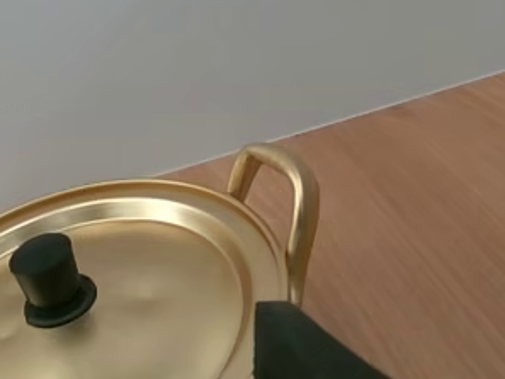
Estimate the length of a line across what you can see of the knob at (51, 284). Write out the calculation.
True size ≈ 3.2 cm
Edges: (29, 239), (70, 321)
Size in the image = √((70 - 29)² + (321 - 239)²) = 92 px
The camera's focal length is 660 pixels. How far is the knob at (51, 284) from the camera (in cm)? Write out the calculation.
Distance = focal length × true size / size in the image = 660 × 3.2 / 92 = 23.0 cm
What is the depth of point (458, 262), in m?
0.31
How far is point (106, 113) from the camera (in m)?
0.42
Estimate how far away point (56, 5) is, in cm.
38.7
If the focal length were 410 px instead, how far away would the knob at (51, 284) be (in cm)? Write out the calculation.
Distance = focal length × true size / size in the image = 410 × 3.2 / 92 = 14.3 cm
